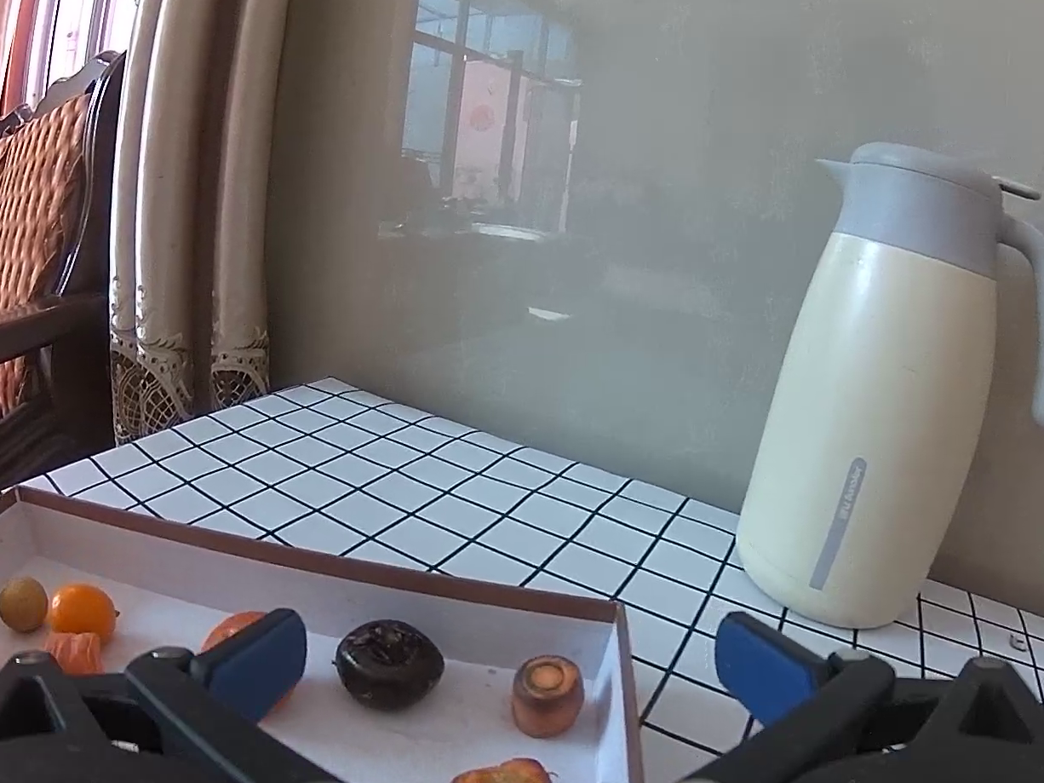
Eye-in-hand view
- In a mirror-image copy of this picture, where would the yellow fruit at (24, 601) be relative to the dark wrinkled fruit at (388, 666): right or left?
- Right
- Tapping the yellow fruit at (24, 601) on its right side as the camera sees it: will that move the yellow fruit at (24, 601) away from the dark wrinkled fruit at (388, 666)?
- Yes
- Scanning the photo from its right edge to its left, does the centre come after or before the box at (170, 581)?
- Before
